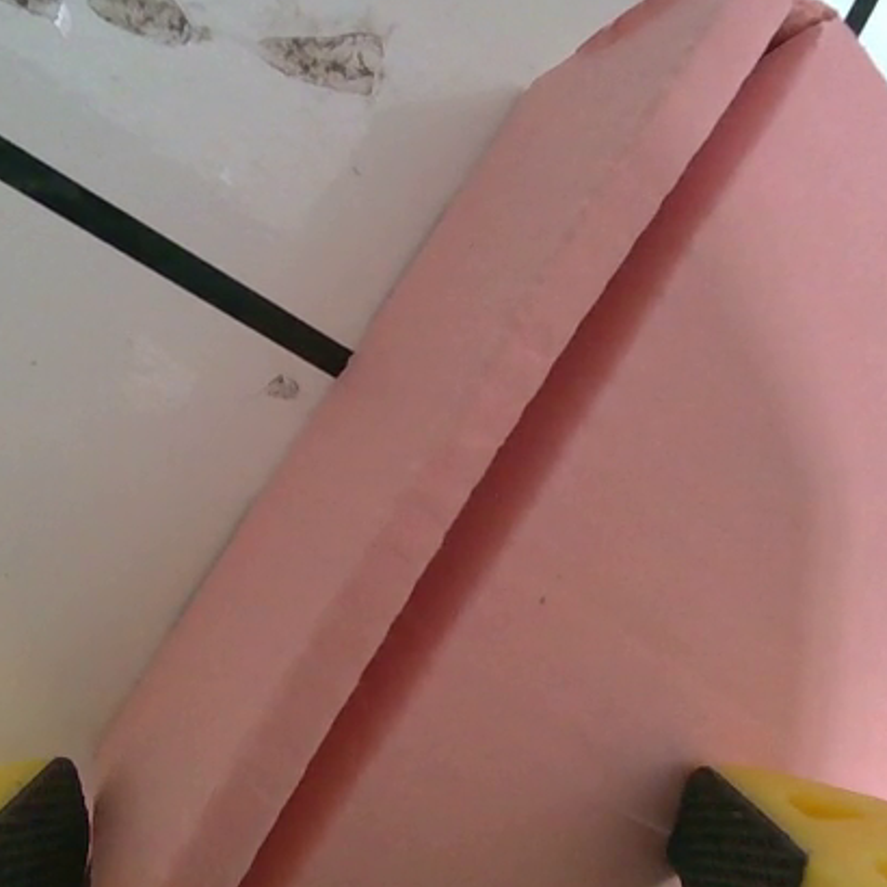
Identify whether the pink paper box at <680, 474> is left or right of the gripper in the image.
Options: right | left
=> right
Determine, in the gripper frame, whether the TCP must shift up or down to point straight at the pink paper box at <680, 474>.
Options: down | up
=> up
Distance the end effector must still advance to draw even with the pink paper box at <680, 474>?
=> 0.6 centimeters
